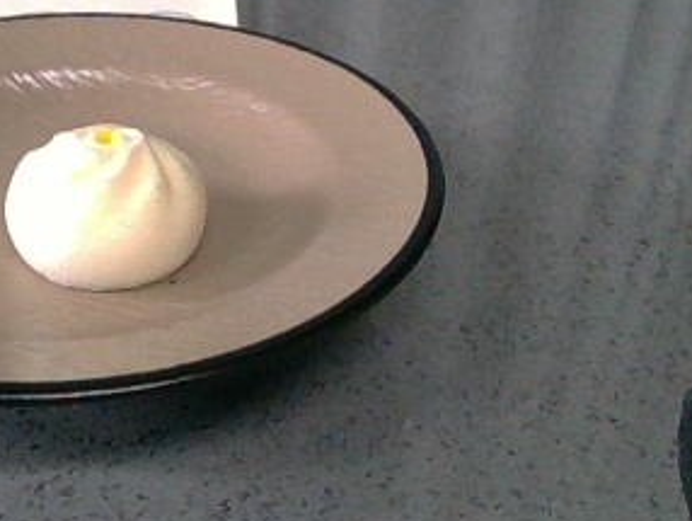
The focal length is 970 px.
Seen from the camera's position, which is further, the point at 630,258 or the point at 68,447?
the point at 630,258

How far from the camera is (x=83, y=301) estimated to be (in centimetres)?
28.3

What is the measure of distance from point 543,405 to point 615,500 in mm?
35

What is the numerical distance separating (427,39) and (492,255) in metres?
0.21

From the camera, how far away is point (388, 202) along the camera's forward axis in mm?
286

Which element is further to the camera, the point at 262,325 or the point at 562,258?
the point at 562,258

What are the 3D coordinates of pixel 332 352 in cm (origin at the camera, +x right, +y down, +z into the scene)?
(-0.5, 2.7, 29.6)

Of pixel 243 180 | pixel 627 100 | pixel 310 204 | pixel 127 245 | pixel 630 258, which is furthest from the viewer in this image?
pixel 627 100

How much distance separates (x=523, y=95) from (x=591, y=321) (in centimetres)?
17.6

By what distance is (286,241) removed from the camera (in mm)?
298

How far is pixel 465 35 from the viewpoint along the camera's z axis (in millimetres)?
536

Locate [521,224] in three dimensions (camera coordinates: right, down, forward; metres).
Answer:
(0.063, -0.014, 0.371)

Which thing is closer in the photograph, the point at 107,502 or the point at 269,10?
the point at 107,502

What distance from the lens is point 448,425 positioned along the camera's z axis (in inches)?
10.86

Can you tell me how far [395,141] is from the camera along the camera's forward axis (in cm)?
31.6

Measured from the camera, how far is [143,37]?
37.3 cm

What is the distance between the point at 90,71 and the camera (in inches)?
14.39

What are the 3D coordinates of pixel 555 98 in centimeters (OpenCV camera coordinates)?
(9.7, -7.7, 47.0)

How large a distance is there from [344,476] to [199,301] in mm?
67

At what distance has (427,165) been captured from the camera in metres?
0.30

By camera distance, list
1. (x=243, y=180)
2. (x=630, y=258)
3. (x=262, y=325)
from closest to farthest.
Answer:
(x=262, y=325) → (x=243, y=180) → (x=630, y=258)

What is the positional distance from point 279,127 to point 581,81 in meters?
0.21

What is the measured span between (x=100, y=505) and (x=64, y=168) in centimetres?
9.0
